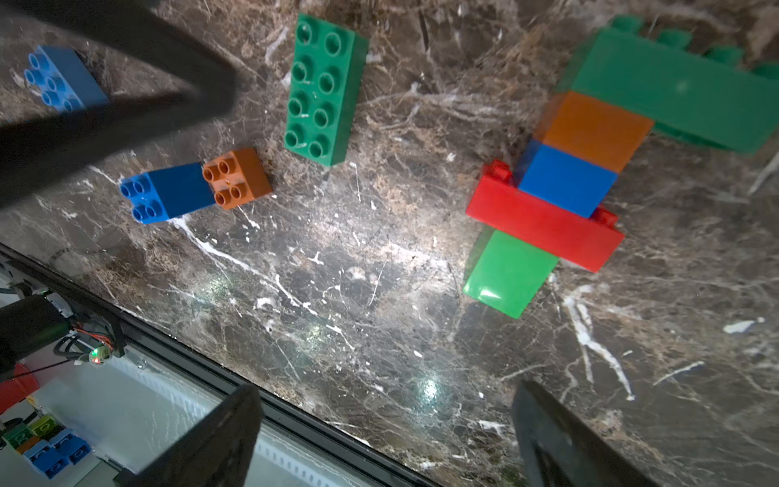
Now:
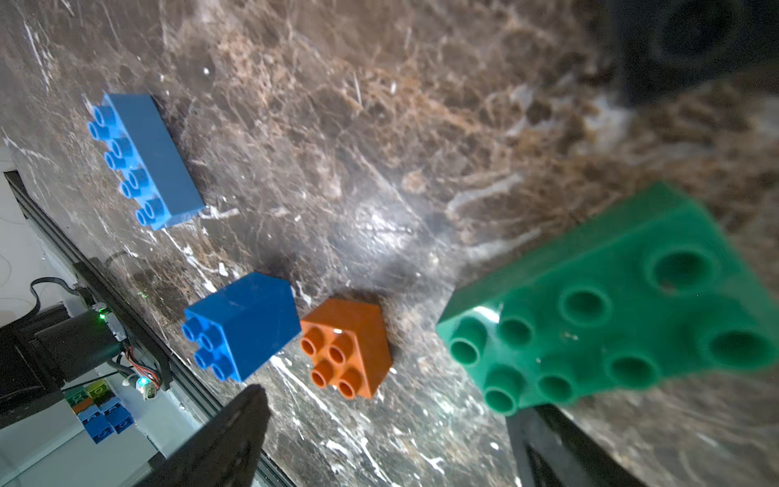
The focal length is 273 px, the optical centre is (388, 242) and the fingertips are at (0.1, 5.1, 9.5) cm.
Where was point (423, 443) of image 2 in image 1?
[306, 246]
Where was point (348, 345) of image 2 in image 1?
[231, 162]
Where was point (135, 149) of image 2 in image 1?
[68, 84]
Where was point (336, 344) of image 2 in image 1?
[223, 161]
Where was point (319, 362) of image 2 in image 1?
[220, 190]
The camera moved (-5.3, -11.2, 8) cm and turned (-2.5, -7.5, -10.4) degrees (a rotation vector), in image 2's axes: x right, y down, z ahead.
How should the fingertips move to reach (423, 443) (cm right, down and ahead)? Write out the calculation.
Same point in image 1: (306, 246)
Lens distortion: small
With the camera's turn undone = (306, 246) rotated by (2.5, 7.5, 10.4) degrees = (345, 223)
Disparity in y = 223 - 443 = -220 px
Pixels from centre = 223 - 242 = -19 px
Depth = (focal length * move down - pixels from centre * move ahead) / disparity = (273 * (-11.2) - (-19) * 8) / (-220) = (-3057.6 - (-152)) / (-220) = -2905.6 / (-220) = 13.2 cm
Right of the camera ≈ 1.7 cm
Down from the camera ≈ 9.1 cm
From the fingertips = (right, down, depth) - fingertips = (1.7, 9.1, 13.2) - (0.1, 5.1, 9.5) = (1.6, 4.0, 3.7) cm
Would closing now pinch that exact spot? no
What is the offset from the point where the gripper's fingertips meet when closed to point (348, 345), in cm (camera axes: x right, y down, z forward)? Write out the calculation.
Same point in image 1: (231, 162)
Lens distortion: small
With the camera's turn undone = (231, 162) rotated by (2.5, 7.5, 10.4) degrees = (290, 131)
Disparity in y = 131 - 345 = -214 px
Pixels from centre = 131 - 242 = -111 px
Depth = (focal length * move down - pixels from centre * move ahead) / disparity = (273 * (-11.2) - (-111) * 8) / (-214) = (-3057.6 - (-888)) / (-214) = -2169.6 / (-214) = 10.1 cm
Right of the camera ≈ -1.5 cm
Down from the camera ≈ 3.6 cm
From the fingertips = (right, down, depth) - fingertips = (-1.5, 3.6, 10.1) - (0.1, 5.1, 9.5) = (-1.6, -1.5, 0.6) cm
Would closing now pinch that exact spot? maybe
